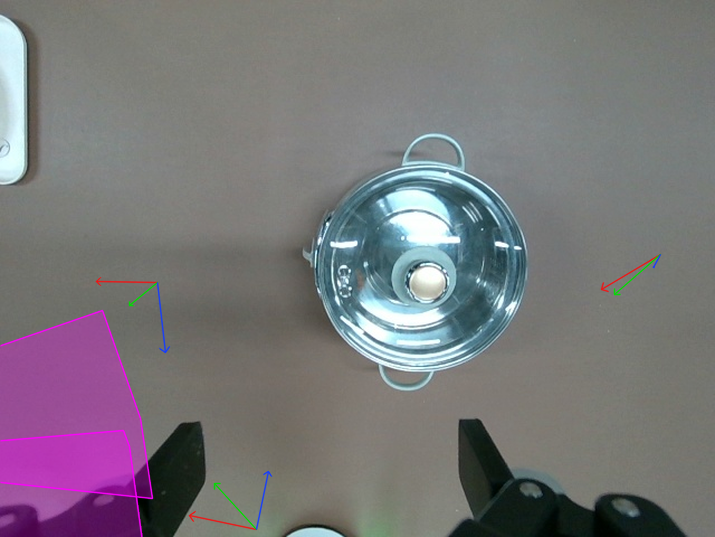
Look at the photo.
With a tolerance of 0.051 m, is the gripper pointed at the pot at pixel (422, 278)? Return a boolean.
false
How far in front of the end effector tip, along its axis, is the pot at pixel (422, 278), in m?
0.289
